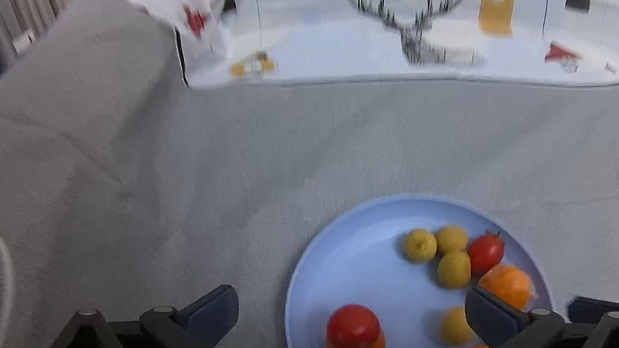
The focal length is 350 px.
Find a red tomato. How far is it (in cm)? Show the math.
Pixel: (352, 328)
Edges: (326, 327), (380, 327)
Apparent span = 380 - 326 = 54 px
Real span ~ 3.0 cm
Distance = focal length * real span / apparent span = 350 * 3.0 / 54 = 19.4 cm
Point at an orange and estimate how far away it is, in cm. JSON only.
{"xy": [504, 281], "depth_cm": 22.8}
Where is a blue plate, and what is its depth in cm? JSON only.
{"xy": [355, 262], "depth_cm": 26.1}
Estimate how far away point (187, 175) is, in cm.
30.8
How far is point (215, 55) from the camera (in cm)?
41.5
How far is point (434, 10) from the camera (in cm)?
47.7
